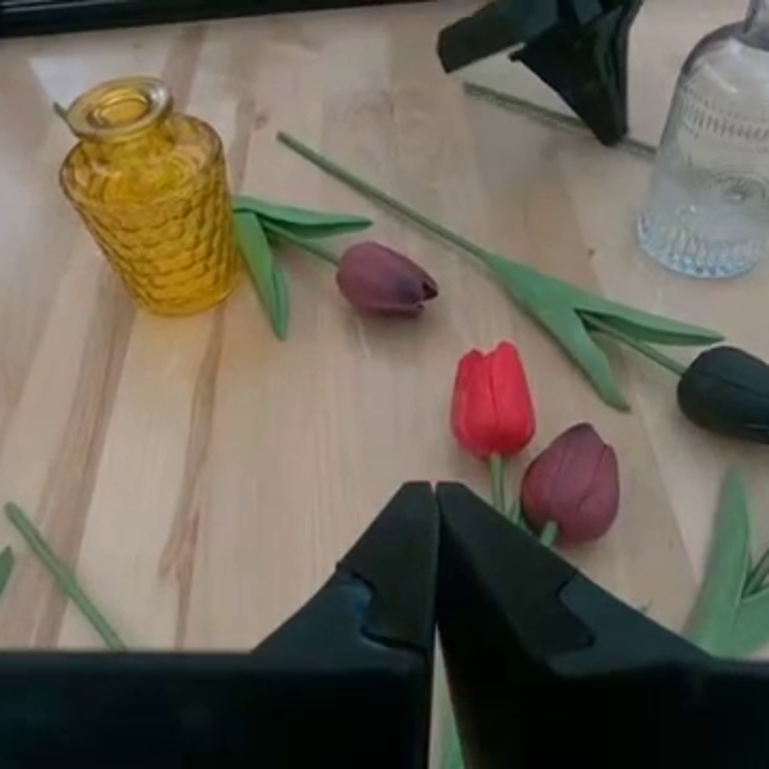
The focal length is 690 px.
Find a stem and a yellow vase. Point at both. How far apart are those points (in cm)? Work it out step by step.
Stem: at (63, 575), depth ≈ 26.4 cm
Yellow vase: at (144, 169), depth ≈ 29.2 cm
Gap across the image ≈ 16.6 cm
Depth gap = 29.2 - 26.4 = 2.8 cm
Straight-line distance = √(gap across the image² + depth gap²) = √(16.6² + 2.8²) = 16.8 cm
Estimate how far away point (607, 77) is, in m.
0.380
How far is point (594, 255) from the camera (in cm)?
35.1
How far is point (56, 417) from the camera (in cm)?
31.2
